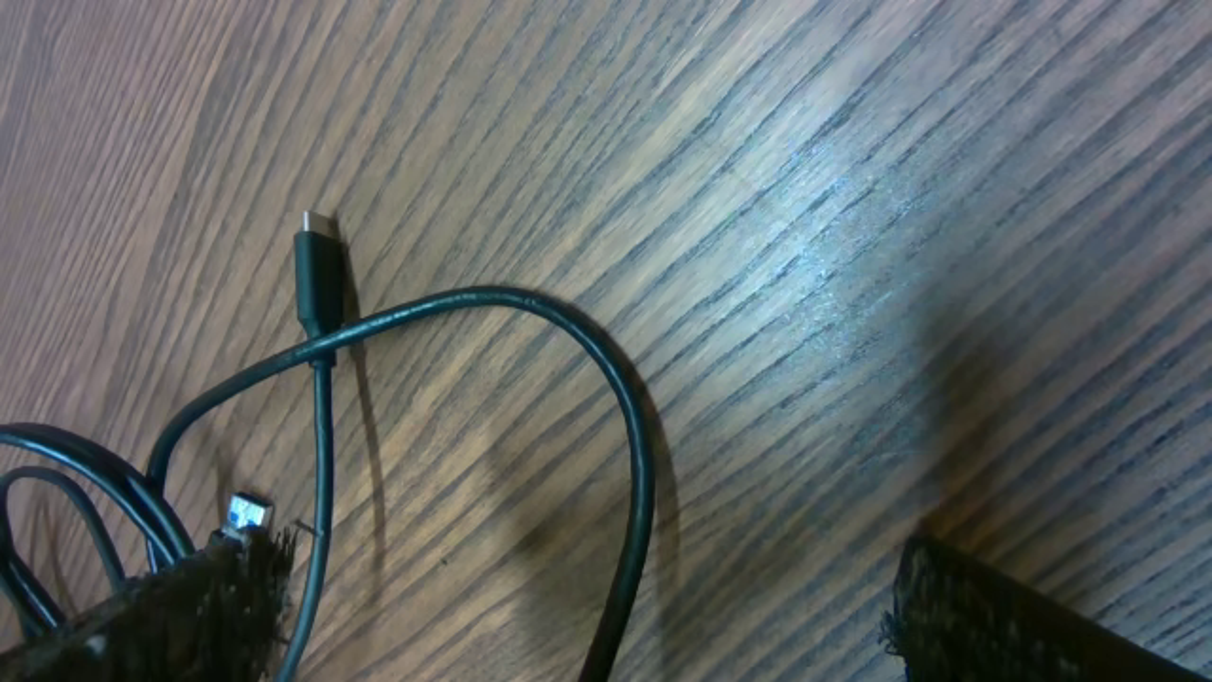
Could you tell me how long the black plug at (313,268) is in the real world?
3.4 centimetres
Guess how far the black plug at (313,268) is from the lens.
15.8 centimetres
